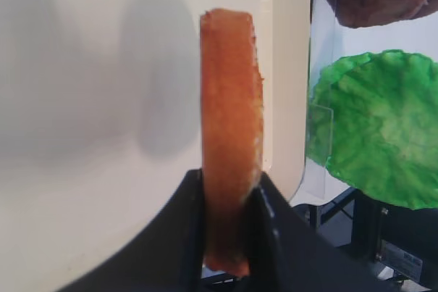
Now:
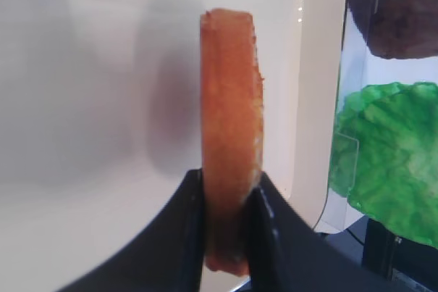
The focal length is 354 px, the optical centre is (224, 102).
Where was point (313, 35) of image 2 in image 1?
[283, 9]
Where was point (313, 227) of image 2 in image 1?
[292, 195]
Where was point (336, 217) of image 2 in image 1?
[316, 185]
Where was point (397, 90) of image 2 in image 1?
[368, 59]
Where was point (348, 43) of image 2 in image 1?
[316, 15]
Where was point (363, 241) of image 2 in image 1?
[351, 215]
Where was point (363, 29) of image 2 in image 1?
[332, 1]
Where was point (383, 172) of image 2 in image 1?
[358, 140]
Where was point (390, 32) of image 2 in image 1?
[355, 2]
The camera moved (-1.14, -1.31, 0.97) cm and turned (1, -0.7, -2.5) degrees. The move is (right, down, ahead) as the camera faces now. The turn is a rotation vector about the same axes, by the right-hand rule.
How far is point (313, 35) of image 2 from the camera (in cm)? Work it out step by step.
In image 1: (283, 9)
Lens distortion: small
Without the rotation = (283, 9) rotated by (-1, 0.7, 2.5) degrees = (291, 18)
Disparity in x = 291 − 313 = -22 px
Pixels from centre = 291 − 224 = 67 px
Depth = (focal length × move right − pixels from centre × move ahead) ÷ disparity = (354 × (-1.14) − 67 × 0.97) ÷ (-22) = (-403.56 − 64.99) ÷ (-22) = -468.55 ÷ (-22) = 21.3 cm
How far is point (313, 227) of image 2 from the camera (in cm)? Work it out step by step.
In image 1: (292, 195)
Lens distortion: small
Without the rotation = (292, 195) rotated by (-1, 0.7, 2.5) degrees = (293, 205)
Disparity in y = 205 − 227 = -22 px
Pixels from centre = 205 − 102 = 103 px
Depth = (focal length × move down − pixels from centre × move ahead) ÷ disparity = (354 × (-1.31) − 103 × 0.97) ÷ (-22) = (-463.74 − 99.91) ÷ (-22) = -563.65 ÷ (-22) = 25.6 cm
